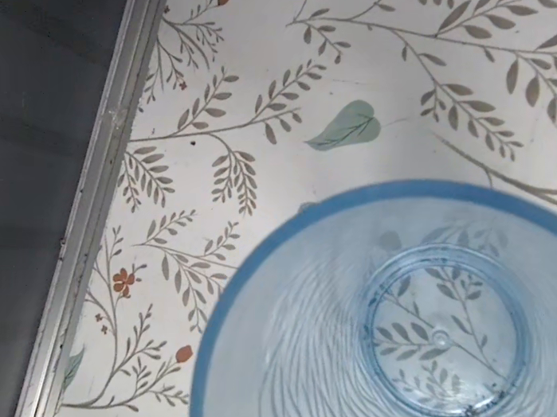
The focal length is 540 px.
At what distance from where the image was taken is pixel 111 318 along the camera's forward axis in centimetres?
27.0

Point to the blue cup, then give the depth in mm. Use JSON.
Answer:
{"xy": [456, 396], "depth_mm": 218}

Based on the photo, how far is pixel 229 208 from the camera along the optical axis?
0.255 metres

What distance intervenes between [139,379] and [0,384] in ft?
0.392

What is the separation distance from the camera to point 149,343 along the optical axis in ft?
0.862

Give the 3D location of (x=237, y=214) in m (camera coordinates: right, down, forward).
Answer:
(-0.021, 0.003, 0.253)

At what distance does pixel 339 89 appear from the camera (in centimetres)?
24.3

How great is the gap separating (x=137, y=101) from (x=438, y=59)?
0.481ft

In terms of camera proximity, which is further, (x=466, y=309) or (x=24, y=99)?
(x=24, y=99)

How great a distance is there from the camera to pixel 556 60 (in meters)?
0.218

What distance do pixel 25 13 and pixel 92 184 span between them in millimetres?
101

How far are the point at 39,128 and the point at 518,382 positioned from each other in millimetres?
260

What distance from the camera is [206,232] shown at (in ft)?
0.844

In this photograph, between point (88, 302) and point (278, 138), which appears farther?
point (88, 302)

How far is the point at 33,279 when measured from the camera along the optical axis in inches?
12.66

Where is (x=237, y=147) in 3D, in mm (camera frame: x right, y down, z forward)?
(-21, -27, 256)

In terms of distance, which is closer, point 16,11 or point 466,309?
point 466,309

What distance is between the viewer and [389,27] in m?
0.239
